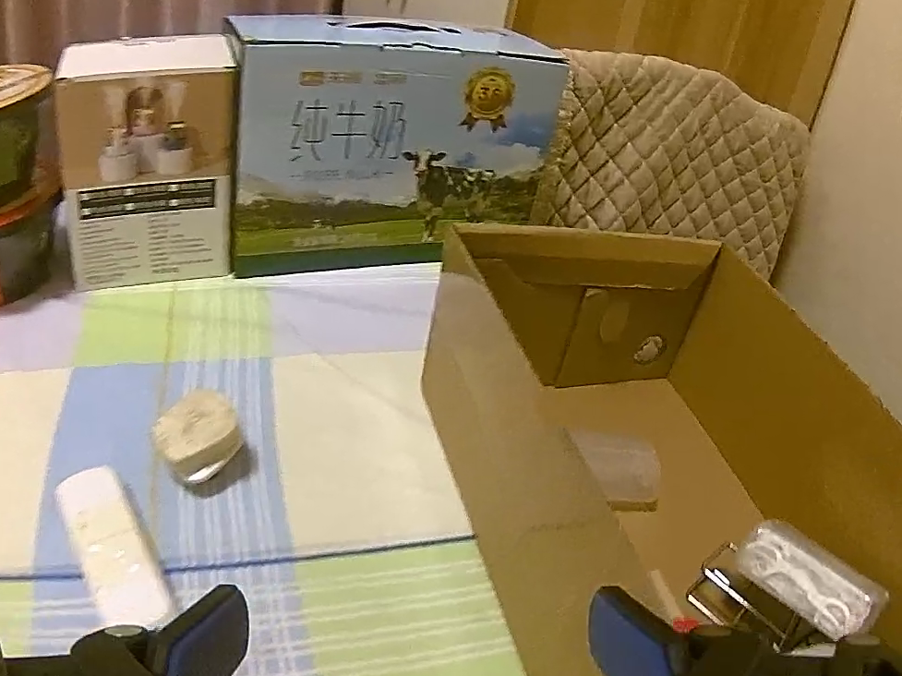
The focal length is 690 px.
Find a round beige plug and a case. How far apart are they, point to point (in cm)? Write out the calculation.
Round beige plug: pixel (198, 436), depth ≈ 36.6 cm
Case: pixel (807, 584), depth ≈ 31.1 cm
Difference across the image ≈ 33.2 cm
Depth difference = 36.6 − 31.1 = 5.5 cm
Distance = √(difference across the image² + depth difference²) = √(33.2² + 5.5²) = 33.7 cm
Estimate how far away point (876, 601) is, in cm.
29.7
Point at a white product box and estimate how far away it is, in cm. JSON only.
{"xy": [147, 159], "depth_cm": 45.2}
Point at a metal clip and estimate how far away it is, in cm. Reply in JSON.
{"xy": [733, 593], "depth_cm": 35.4}
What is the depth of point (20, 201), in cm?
43.5
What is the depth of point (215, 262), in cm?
53.5
